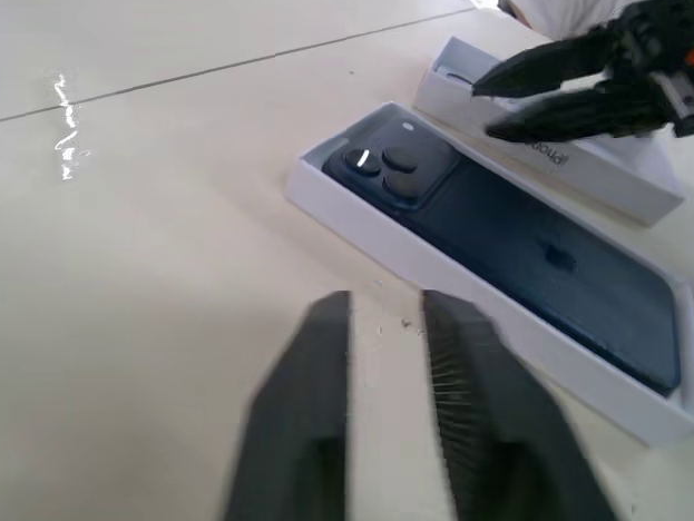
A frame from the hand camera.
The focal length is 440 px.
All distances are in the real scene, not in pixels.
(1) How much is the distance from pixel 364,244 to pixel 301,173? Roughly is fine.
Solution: 4cm
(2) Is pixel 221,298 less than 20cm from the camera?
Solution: Yep
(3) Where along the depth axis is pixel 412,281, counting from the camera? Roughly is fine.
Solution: 18cm
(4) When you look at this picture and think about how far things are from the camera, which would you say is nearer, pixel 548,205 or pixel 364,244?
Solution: Pixel 364,244
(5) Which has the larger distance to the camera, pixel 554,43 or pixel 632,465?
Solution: Pixel 554,43
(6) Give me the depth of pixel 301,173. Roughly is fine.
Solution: 18cm
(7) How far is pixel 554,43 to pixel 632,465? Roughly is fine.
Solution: 21cm
